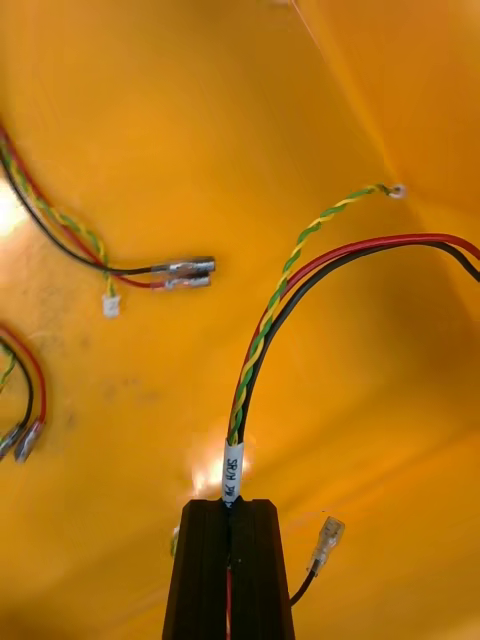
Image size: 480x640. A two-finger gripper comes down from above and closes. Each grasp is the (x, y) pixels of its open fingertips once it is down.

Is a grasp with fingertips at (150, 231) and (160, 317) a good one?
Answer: Yes

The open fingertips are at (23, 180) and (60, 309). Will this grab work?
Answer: No

